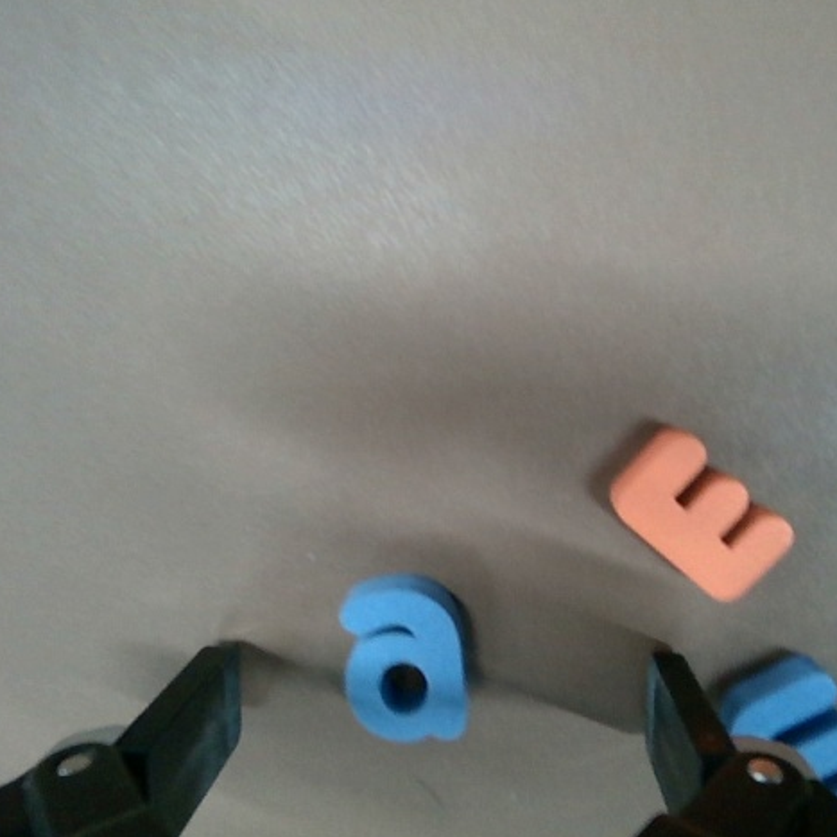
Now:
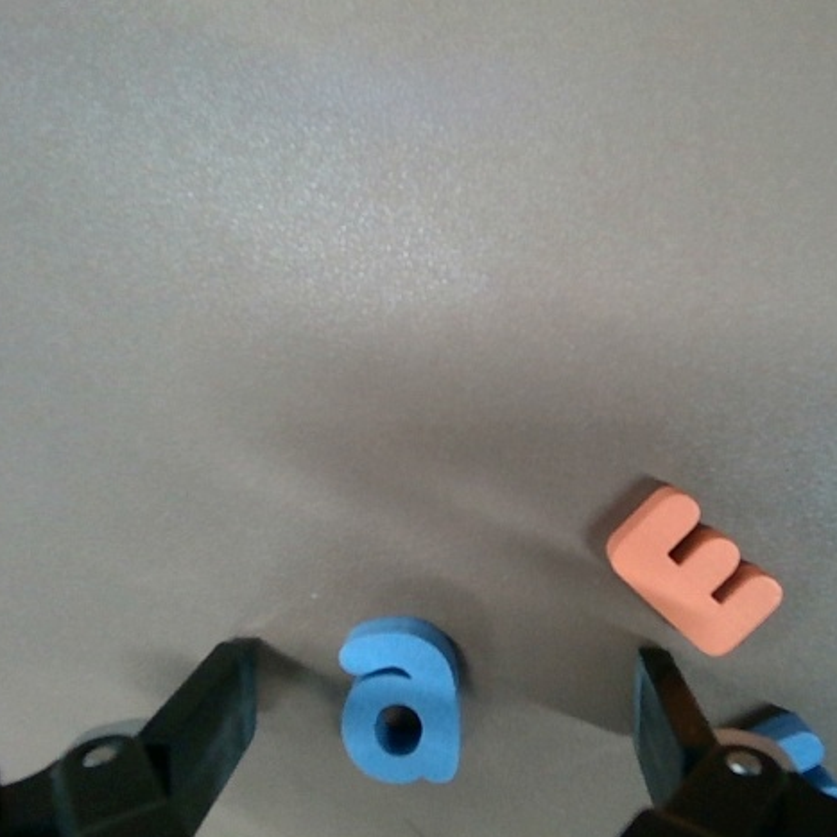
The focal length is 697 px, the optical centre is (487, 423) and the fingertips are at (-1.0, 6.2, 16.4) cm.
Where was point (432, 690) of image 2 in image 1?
[436, 647]
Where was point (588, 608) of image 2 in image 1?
[594, 561]
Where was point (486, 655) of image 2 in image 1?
[491, 609]
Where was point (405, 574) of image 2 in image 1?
[404, 531]
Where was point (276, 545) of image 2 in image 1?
[269, 506]
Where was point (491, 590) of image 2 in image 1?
[493, 543]
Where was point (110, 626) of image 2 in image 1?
[95, 612]
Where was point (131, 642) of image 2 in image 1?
[119, 627]
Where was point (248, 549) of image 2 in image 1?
[240, 511]
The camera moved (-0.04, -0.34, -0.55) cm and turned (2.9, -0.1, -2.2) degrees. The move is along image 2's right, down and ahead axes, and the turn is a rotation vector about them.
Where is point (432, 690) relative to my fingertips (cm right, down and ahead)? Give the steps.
Match in image 1: (436, 647)
Lens distortion: small
Without the rotation = (436, 647) rotated by (-2.9, 0.1, 2.2) degrees = (427, 684)
Parallax in y = 684 - 690 = -6 px, too small to triangulate
Depth: about 14.2 cm
Right of the camera = (x - centre x) * depth / focal length = (432 - 487) * 14.2 / 697 = -1.1 cm
Down from the camera = (y - centre y) * depth / focal length = (690 - 423) * 14.2 / 697 = 5.4 cm
From the fingertips = (right, down, depth) - fingertips = (-1.1, 5.4, 14.2) - (-1.0, 6.2, 16.4) = (-0.1, -0.8, -2.2) cm
Is that point where the fingertips would close? yes
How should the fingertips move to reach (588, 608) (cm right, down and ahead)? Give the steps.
Match in image 1: (594, 561)
Lens distortion: small
Without the rotation = (594, 561) rotated by (-2.9, 0.1, 2.2) degrees = (590, 602)
Parallax in y = 602 - 608 = -6 px, too small to triangulate
Depth: about 14.5 cm
Right of the camera = (x - centre x) * depth / focal length = (588 - 487) * 14.5 / 697 = 2.1 cm
Down from the camera = (y - centre y) * depth / focal length = (608 - 423) * 14.5 / 697 = 3.8 cm
From the fingertips = (right, down, depth) - fingertips = (2.1, 3.8, 14.5) - (-1.0, 6.2, 16.4) = (3.1, -2.4, -1.9) cm
Is that point where the fingertips would close? no
